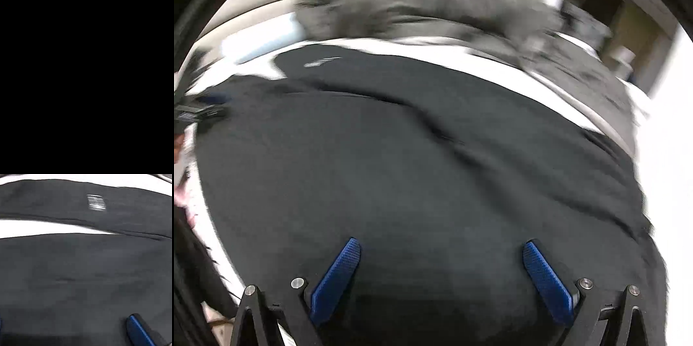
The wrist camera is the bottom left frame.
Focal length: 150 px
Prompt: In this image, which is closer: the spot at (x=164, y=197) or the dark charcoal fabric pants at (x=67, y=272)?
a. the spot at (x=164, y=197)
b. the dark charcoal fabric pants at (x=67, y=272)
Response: b

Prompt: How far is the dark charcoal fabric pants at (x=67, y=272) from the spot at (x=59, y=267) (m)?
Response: 0.010 metres.

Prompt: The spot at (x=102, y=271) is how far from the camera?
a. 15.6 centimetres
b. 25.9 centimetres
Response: a

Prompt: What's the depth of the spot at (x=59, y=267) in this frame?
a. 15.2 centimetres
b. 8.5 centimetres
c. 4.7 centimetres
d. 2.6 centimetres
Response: a

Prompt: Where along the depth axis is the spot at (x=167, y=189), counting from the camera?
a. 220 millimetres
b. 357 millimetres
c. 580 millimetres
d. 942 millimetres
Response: c

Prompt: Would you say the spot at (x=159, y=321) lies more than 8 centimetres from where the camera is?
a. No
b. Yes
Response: b

